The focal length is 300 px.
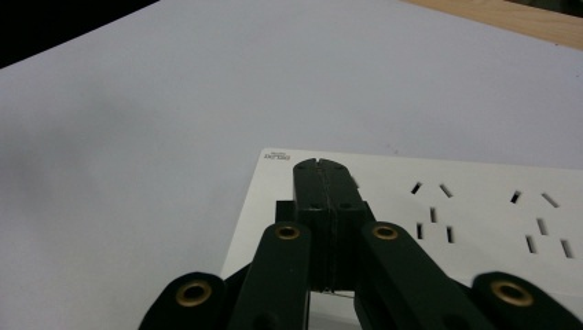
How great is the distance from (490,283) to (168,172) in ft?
0.641

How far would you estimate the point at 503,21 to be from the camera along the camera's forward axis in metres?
0.300

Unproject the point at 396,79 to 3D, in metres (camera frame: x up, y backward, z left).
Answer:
(0.068, -0.238, -0.084)

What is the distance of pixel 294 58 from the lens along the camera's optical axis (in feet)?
0.896

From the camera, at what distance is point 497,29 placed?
0.855 ft

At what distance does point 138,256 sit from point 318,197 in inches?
5.45

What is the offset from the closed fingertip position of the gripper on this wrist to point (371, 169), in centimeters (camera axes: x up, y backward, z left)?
(0.4, -4.5, -3.4)

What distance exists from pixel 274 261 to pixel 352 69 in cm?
22.4

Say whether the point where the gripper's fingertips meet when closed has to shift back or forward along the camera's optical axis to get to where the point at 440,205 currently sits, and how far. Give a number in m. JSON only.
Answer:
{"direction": "forward", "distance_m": 0.027}

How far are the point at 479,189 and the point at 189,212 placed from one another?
16.0 centimetres

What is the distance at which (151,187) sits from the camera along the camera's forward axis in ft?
0.658

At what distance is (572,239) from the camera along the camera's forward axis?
123mm

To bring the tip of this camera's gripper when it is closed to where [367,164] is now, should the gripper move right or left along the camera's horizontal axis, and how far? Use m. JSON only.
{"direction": "right", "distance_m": 0.032}

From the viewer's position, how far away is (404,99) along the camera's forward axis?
22.2 cm

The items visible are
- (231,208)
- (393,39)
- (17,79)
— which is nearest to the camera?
(231,208)

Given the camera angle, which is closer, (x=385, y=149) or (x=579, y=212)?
(x=579, y=212)

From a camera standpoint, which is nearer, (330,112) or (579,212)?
(579,212)

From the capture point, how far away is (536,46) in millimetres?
240

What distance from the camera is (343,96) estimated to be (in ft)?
0.762

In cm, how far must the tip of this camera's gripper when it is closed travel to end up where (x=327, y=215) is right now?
3.7

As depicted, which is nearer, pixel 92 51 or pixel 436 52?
pixel 436 52

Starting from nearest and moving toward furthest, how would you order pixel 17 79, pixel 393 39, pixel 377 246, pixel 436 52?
pixel 377 246, pixel 436 52, pixel 393 39, pixel 17 79

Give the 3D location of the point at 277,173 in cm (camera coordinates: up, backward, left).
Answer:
(-0.5, -16.4, 0.8)

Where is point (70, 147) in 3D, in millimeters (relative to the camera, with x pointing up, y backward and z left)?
(14, -237, 176)

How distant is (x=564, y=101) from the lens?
0.201 meters

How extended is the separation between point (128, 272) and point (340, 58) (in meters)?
0.227

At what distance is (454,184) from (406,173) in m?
0.023
